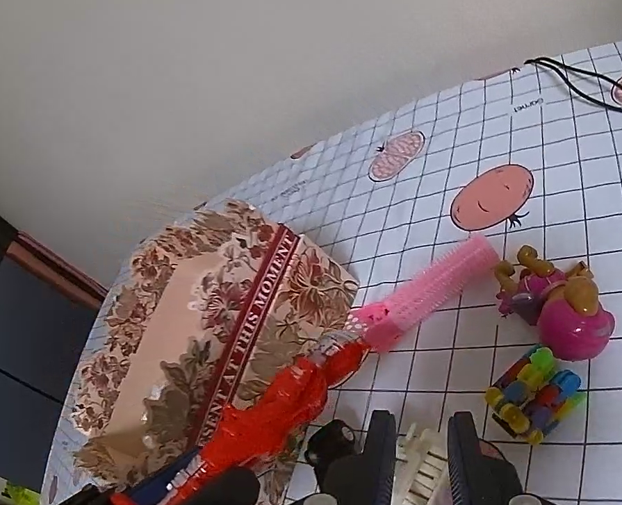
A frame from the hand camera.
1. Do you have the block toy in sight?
yes
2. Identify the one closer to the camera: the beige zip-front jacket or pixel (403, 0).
not in this picture
